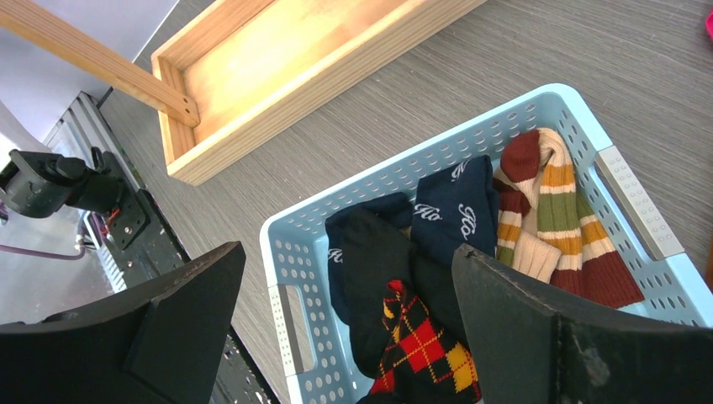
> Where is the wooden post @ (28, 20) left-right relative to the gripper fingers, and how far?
32.0cm to the left
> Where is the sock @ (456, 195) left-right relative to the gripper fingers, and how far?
9.6cm to the right
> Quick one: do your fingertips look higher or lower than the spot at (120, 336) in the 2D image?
Higher
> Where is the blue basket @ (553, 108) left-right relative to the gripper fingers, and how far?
16.3cm to the right
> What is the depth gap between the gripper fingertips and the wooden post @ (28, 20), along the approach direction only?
29.4cm
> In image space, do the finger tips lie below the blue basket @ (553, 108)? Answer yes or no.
Yes
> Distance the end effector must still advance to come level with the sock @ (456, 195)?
13.1cm
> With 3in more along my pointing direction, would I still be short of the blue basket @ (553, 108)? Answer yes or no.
Yes
